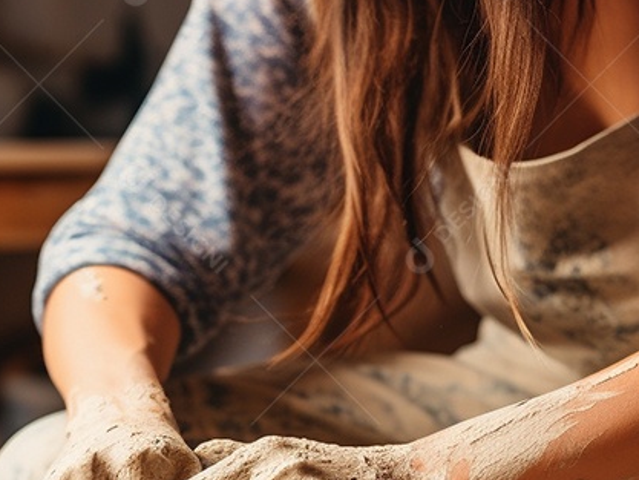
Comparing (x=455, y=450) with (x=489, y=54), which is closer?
(x=455, y=450)

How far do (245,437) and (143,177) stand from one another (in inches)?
12.8

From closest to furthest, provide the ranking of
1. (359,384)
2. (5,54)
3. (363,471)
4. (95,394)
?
1. (363,471)
2. (95,394)
3. (359,384)
4. (5,54)

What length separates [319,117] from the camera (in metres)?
1.71

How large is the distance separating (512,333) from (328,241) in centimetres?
47

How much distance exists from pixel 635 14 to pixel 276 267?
0.51 m

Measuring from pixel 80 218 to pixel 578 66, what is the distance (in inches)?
21.3

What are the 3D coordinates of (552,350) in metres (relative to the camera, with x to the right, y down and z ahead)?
(0.24, 0.11, 1.63)

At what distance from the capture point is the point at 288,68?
172 centimetres

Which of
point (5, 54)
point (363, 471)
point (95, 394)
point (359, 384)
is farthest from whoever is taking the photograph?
point (5, 54)

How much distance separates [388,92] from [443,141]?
7cm

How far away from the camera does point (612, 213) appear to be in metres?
1.52

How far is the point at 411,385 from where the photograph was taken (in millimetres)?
1697

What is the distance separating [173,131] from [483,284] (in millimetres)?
373

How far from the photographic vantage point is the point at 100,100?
134 inches

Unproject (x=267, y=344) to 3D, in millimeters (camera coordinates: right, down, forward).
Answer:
(-109, 218, 3342)

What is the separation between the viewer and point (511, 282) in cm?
158

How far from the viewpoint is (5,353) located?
345cm

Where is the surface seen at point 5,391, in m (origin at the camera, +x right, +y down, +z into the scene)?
(-0.64, 0.31, 3.22)

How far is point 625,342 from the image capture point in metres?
1.56

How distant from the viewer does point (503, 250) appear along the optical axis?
4.65 ft

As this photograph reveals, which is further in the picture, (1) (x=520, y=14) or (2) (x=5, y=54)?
(2) (x=5, y=54)

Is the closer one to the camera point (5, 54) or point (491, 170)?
point (491, 170)
